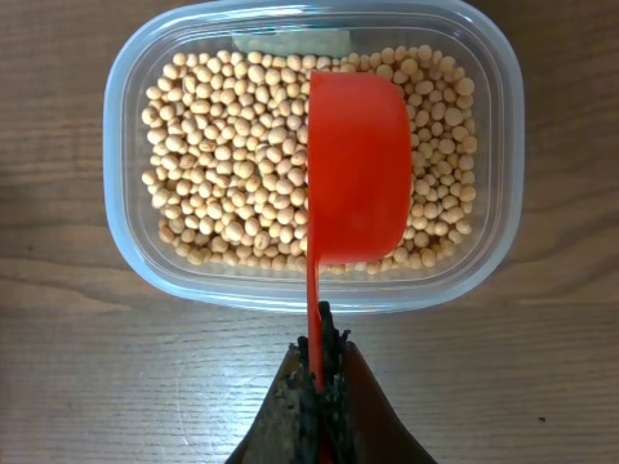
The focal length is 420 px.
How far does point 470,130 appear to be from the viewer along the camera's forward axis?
16.7 centimetres

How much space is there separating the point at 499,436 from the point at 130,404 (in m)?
0.21

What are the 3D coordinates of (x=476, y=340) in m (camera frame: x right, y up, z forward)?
(0.090, -0.059, 0.224)

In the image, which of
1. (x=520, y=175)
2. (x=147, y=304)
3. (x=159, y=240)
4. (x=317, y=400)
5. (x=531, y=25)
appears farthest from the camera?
(x=147, y=304)

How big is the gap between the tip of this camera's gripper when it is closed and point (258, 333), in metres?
0.15

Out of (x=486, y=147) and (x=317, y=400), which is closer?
(x=317, y=400)

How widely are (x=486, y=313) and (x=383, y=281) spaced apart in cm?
8.9

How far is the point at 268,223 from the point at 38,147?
0.17 meters

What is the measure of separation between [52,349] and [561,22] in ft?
1.12

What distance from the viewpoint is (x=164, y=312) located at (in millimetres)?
245

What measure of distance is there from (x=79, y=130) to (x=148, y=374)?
0.492 feet

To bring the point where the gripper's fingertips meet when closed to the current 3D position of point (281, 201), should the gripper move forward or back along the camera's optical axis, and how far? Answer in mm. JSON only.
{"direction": "forward", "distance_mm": 76}

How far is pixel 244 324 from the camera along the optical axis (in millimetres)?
240

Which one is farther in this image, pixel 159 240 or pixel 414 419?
pixel 414 419

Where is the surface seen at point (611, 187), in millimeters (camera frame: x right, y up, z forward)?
(154, 23, 211)

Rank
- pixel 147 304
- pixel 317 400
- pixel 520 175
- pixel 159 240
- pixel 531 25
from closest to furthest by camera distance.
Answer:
1. pixel 317 400
2. pixel 520 175
3. pixel 159 240
4. pixel 531 25
5. pixel 147 304

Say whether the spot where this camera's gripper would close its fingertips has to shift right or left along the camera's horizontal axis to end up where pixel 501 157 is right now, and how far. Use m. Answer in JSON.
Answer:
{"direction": "right", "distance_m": 0.072}

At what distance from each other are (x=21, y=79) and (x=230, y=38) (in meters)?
0.16

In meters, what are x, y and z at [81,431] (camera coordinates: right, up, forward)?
(-0.141, -0.123, 0.257)

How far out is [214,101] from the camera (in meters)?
0.18

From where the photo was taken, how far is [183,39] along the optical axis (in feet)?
0.54

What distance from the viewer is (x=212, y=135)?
0.586ft

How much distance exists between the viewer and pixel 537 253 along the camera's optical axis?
0.22m

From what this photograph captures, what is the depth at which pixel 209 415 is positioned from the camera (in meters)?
0.25

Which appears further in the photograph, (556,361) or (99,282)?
(99,282)

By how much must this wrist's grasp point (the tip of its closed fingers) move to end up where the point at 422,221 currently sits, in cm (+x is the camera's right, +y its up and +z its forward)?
(4.6, 3.9, 7.7)

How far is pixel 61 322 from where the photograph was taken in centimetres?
25.4
